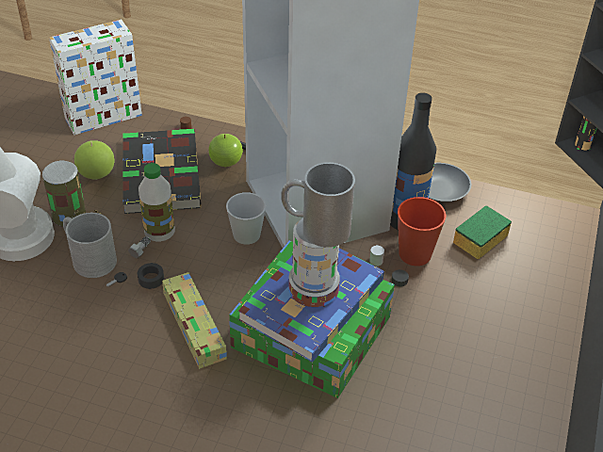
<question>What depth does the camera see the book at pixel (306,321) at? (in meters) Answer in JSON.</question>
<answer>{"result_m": 1.50}</answer>
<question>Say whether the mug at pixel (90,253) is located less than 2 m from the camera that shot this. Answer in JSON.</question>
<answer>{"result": true}</answer>
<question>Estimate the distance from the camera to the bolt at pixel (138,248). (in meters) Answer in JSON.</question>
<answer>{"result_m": 1.73}</answer>
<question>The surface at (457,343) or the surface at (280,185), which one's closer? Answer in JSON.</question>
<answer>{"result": "surface at (457,343)"}</answer>
